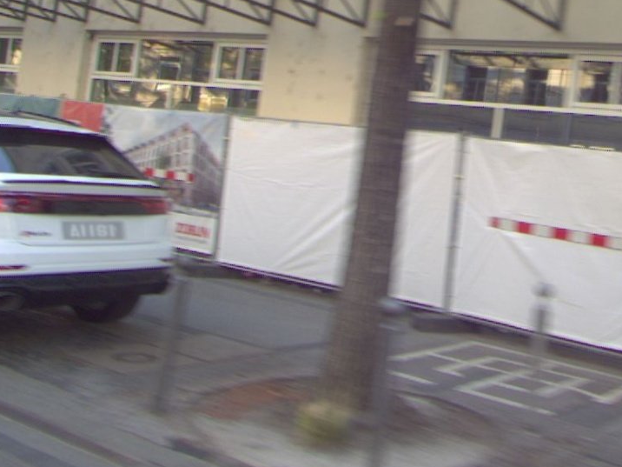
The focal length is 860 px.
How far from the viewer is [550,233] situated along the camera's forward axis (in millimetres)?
8048

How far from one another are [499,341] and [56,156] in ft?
14.9

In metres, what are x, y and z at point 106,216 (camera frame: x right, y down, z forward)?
(-1.47, -0.13, 6.71)

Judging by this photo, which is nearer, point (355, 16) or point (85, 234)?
point (85, 234)

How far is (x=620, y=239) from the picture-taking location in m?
7.56

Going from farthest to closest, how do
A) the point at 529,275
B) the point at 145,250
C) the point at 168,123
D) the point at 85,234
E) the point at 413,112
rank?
the point at 168,123, the point at 529,275, the point at 145,250, the point at 85,234, the point at 413,112

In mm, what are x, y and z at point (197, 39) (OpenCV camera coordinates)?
(-1600, -2734, 12884)

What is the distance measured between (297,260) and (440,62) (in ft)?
9.34

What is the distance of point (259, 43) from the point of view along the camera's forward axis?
12.1 metres

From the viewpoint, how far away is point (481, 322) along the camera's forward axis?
864 cm

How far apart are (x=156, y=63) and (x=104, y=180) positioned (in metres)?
15.3

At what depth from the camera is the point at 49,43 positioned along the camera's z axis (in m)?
14.9

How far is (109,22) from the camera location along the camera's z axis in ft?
45.7

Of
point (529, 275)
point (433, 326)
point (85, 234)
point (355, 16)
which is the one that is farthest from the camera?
point (355, 16)

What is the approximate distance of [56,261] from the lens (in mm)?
6398

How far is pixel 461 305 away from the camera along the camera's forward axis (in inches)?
346

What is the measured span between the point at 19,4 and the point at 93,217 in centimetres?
796

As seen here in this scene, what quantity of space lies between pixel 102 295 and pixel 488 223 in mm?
3887

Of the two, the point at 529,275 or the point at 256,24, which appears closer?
the point at 529,275

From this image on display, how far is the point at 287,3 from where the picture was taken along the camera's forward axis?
1159 cm

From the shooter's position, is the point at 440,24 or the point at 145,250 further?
the point at 440,24

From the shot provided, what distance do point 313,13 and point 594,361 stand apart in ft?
18.9

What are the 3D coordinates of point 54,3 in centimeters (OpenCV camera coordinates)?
(-411, -364, 1485)
